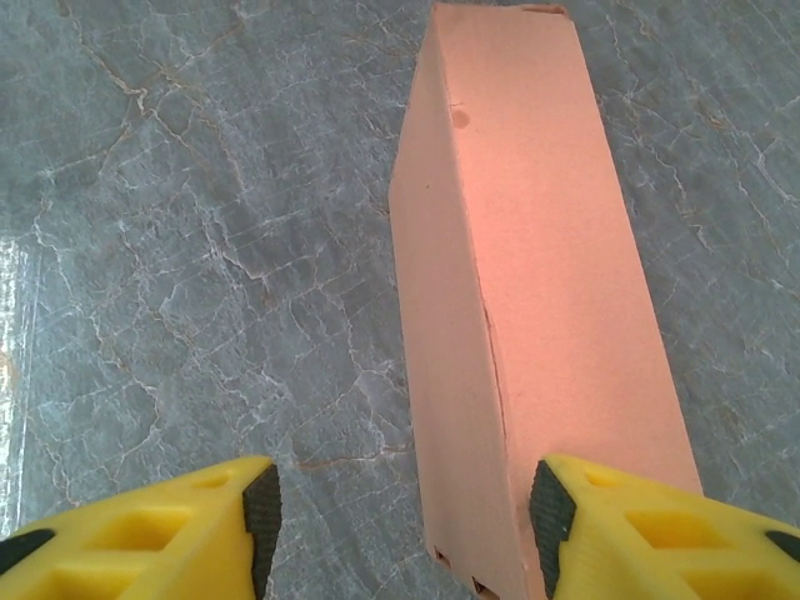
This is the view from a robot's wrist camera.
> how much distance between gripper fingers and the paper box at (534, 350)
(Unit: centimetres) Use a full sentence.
Distance from the claw tips to the paper box is estimated at 3.8 centimeters.
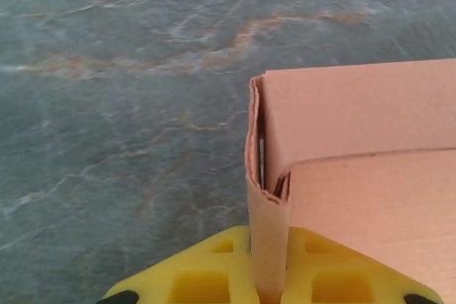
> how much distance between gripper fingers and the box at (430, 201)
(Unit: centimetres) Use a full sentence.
Distance from the claw tips to the box is estimated at 5.1 centimeters.
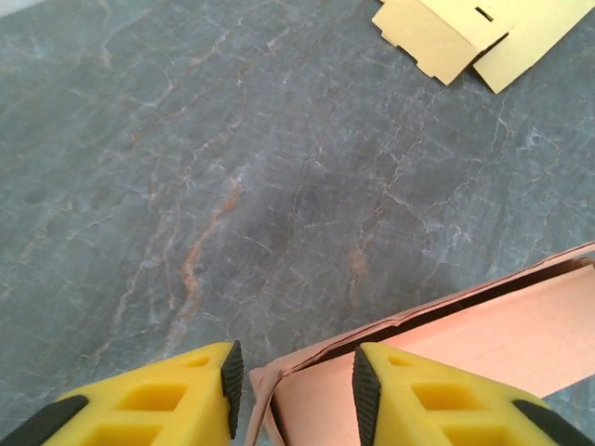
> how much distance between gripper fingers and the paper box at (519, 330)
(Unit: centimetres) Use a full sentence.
Distance from the claw tips to the paper box at (519, 330) is estimated at 9.8 centimeters.
